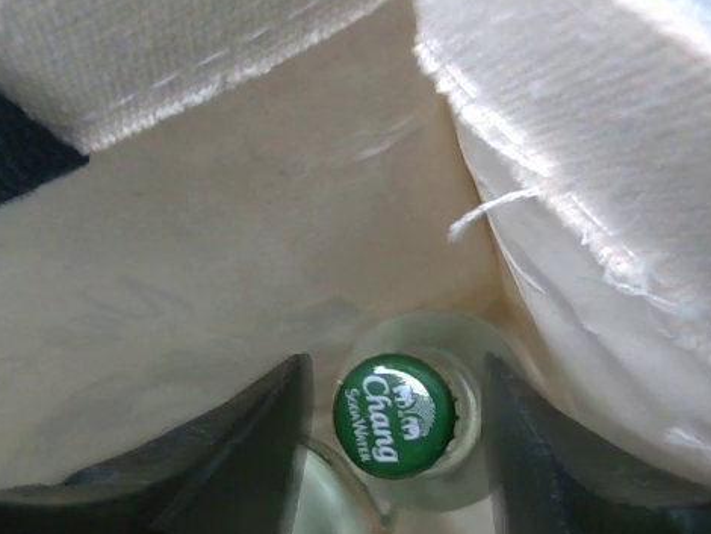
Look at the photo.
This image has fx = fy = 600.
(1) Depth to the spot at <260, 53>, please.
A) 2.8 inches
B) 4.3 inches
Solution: A)
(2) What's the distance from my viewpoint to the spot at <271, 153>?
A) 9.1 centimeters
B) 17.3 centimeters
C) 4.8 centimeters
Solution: A)
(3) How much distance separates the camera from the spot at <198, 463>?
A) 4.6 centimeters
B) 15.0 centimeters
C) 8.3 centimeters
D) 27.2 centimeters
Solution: C)
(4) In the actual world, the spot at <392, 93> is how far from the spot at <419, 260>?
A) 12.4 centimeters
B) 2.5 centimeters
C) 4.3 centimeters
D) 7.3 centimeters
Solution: D)
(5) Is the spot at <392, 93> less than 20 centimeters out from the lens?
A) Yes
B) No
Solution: A)
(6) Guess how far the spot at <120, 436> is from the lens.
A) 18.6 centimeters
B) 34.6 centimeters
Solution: A)
